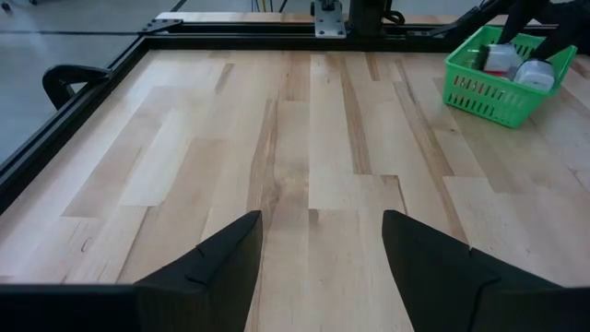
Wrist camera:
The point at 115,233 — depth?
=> It's 10 in away.
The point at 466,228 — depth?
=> It's 10 in away.
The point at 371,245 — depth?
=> It's 10 in away.
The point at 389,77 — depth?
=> It's 17 in away.
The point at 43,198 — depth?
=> It's 11 in away.
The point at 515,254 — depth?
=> It's 9 in away.
